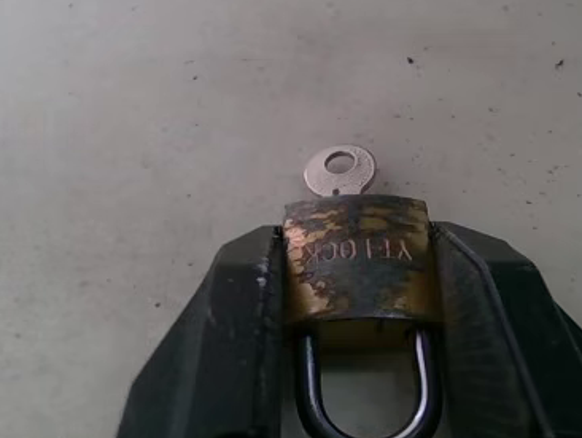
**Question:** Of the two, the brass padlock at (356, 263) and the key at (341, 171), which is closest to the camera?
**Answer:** the brass padlock

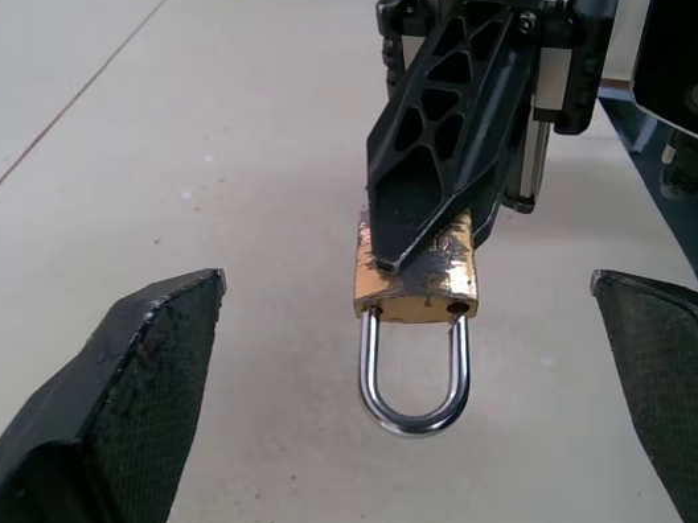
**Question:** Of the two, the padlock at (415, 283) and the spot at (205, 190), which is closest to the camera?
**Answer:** the padlock at (415, 283)

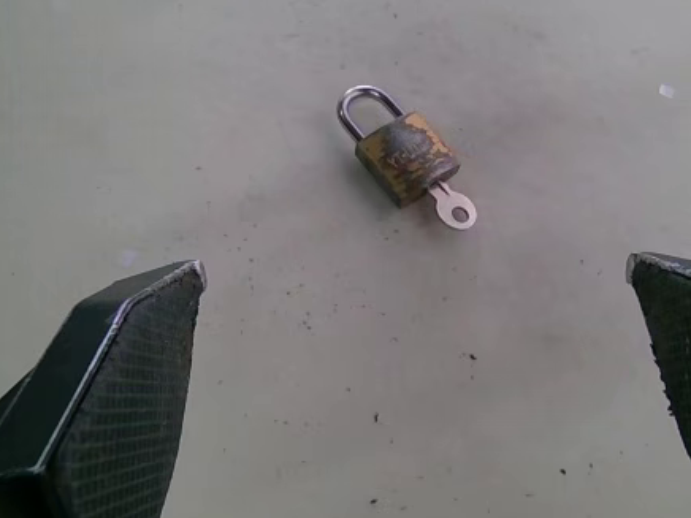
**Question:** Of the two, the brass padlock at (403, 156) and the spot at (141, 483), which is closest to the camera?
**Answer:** the spot at (141, 483)

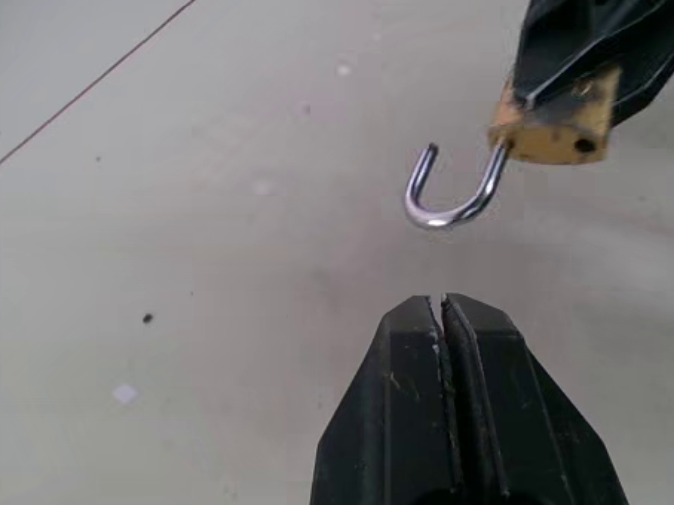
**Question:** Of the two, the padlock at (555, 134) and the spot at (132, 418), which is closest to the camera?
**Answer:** the padlock at (555, 134)

